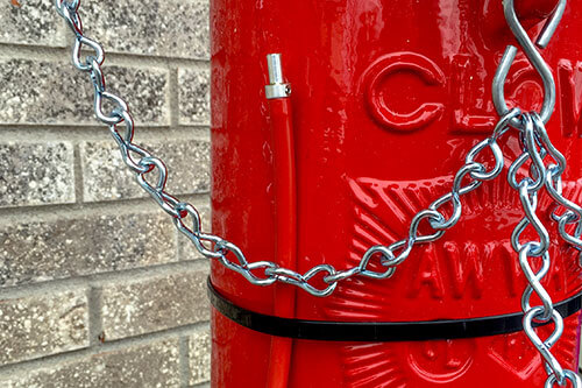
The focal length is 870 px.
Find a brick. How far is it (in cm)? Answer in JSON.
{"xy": [122, 180], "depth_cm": 87.8}
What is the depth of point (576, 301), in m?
0.625
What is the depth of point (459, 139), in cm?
57.7
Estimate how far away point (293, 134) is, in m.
0.586
